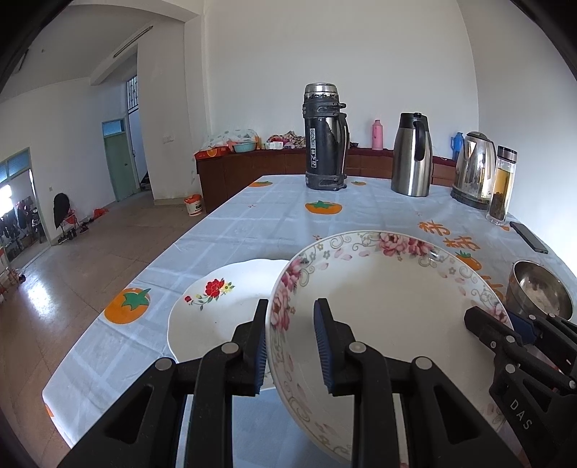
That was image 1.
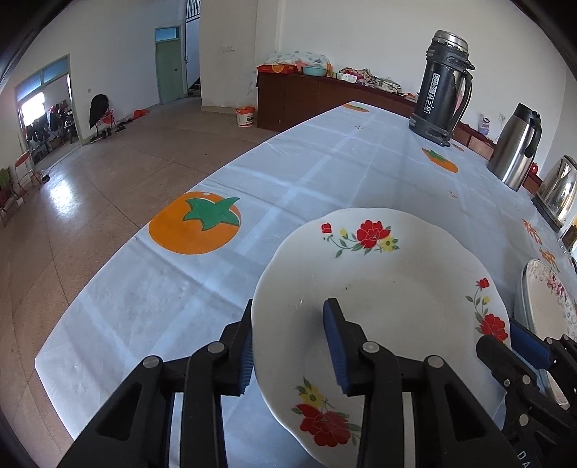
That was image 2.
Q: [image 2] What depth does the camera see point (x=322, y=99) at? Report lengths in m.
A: 1.94m
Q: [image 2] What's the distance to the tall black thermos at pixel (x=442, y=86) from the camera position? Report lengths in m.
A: 0.34m
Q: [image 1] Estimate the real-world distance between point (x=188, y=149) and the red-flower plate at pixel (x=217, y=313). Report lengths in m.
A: 3.37m
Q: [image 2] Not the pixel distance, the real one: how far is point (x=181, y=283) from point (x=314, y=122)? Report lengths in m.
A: 0.38m
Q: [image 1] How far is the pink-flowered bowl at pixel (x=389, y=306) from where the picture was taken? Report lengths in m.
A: 0.15m
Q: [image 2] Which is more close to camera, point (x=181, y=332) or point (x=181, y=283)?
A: Point (x=181, y=332)
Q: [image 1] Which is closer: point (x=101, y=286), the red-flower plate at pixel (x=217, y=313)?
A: The red-flower plate at pixel (x=217, y=313)
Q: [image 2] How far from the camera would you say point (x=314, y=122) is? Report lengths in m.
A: 0.38m
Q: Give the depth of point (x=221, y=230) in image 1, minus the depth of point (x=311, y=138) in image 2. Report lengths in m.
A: 0.12m
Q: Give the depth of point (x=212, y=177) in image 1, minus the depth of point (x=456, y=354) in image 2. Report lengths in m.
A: 2.46m
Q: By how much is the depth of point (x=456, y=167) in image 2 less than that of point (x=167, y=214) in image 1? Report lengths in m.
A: 2.65m
